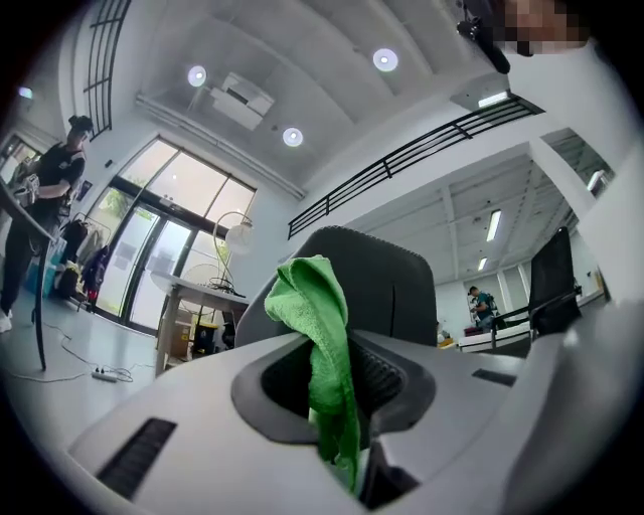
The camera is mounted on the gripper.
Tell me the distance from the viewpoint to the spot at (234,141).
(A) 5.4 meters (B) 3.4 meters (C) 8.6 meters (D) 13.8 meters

B

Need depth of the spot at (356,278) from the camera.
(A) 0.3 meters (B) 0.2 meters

B

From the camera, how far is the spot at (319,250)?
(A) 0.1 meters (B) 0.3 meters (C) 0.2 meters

C

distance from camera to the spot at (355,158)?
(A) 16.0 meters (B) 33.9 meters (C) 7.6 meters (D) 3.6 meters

D

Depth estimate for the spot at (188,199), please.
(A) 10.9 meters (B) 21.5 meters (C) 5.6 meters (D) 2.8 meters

D

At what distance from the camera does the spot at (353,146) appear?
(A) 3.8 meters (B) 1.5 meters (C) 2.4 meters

A

